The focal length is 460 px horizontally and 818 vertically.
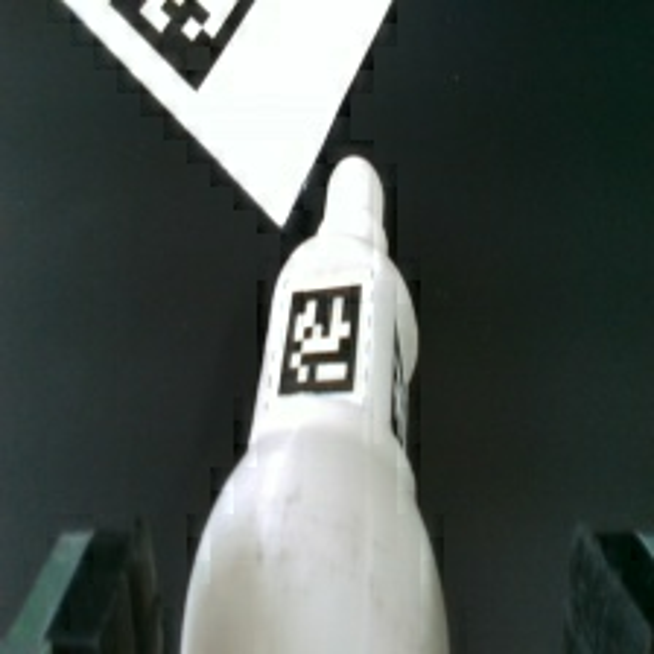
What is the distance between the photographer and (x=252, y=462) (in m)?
0.10

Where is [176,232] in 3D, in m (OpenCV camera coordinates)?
(-0.058, -0.019, 0.173)

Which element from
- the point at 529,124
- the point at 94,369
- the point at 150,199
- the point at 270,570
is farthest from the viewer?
the point at 529,124

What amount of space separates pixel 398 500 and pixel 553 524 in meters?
0.09

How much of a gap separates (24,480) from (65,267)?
0.04m

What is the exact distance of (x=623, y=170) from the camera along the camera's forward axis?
21.2 cm

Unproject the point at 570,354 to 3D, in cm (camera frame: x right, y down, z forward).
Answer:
(9.3, 0.7, 18.0)

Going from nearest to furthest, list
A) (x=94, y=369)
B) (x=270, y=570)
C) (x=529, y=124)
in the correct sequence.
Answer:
(x=270, y=570), (x=94, y=369), (x=529, y=124)

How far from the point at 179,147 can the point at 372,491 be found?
0.417 ft

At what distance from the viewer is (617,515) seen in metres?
0.16

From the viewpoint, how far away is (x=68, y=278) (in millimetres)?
163

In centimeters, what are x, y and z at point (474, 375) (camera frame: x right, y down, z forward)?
(5.3, 1.1, 17.2)

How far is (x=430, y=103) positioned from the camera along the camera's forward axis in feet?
0.68

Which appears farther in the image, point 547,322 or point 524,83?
point 524,83

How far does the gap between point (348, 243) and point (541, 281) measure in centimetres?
9.9

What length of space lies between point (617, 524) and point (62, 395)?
19.0 cm

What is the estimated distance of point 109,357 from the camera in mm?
156

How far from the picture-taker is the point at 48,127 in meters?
0.18

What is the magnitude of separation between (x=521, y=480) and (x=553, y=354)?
0.04 metres

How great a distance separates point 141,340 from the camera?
16.0 cm

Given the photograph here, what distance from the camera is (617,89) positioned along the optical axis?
0.746ft

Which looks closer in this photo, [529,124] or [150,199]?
[150,199]

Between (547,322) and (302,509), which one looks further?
(547,322)
